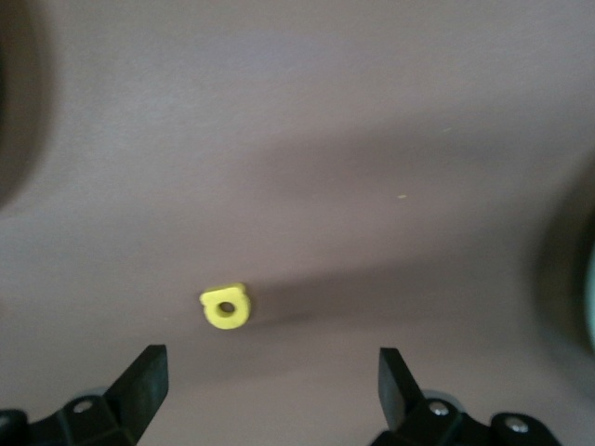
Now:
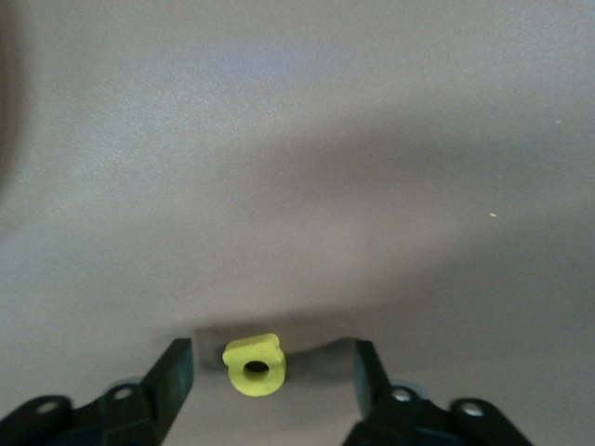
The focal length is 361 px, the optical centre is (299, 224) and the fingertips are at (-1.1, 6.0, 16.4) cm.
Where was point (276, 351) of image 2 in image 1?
[243, 295]
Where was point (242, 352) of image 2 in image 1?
[215, 295]
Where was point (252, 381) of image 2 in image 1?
[222, 317]
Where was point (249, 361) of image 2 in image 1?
[221, 302]
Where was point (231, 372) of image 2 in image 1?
[205, 309]
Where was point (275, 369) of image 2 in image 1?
[242, 308]
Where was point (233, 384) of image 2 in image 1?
[207, 319]
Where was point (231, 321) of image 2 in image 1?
[211, 274]
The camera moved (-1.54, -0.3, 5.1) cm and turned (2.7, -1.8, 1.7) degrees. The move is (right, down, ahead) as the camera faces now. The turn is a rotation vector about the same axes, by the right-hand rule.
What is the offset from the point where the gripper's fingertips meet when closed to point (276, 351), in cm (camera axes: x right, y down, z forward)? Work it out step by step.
In image 1: (243, 295)
Lens distortion: small
Corrected for the turn = (243, 295) rotated by (-2.7, 1.8, -1.7) degrees = (256, 314)
Parallax in y = 314 - 351 = -37 px
Pixels from centre = 314 - 224 = 90 px
Depth = (focal length × move down - pixels from centre × move ahead) / parallax = (361 × (-0.3) - 90 × 5.1) / (-37) = (-108.3 - 459) / (-37) = -567.3 / (-37) = 15.3 cm
Right of the camera = (x - centre x) × depth / focal length = (276 - 299) × 15.3 / 361 = -1.0 cm
Down from the camera = (y - centre y) × depth / focal length = (351 - 224) × 15.3 / 361 = 5.4 cm
From the fingertips = (right, down, depth) - fingertips = (-1.0, 5.4, 15.3) - (-1.1, 6.0, 16.4) = (0.1, -0.6, -1.1) cm
Between the fingers? yes
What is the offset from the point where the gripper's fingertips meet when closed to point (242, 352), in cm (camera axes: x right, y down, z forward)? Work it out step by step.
In image 1: (215, 295)
Lens distortion: small
Corrected for the turn = (215, 295) rotated by (-2.7, 1.8, -1.7) degrees = (228, 315)
Parallax in y = 315 - 352 = -37 px
Pixels from centre = 315 - 224 = 91 px
Depth = (focal length × move down - pixels from centre × move ahead) / parallax = (361 × (-0.3) - 91 × 5.1) / (-37) = (-108.3 - 464.1) / (-37) = -572.4 / (-37) = 15.5 cm
Right of the camera = (x - centre x) × depth / focal length = (242 - 299) × 15.5 / 361 = -2.4 cm
Down from the camera = (y - centre y) × depth / focal length = (352 - 224) × 15.5 / 361 = 5.5 cm
From the fingertips = (right, down, depth) - fingertips = (-2.4, 5.5, 15.5) - (-1.1, 6.0, 16.4) = (-1.3, -0.5, -0.9) cm
Between the fingers? yes
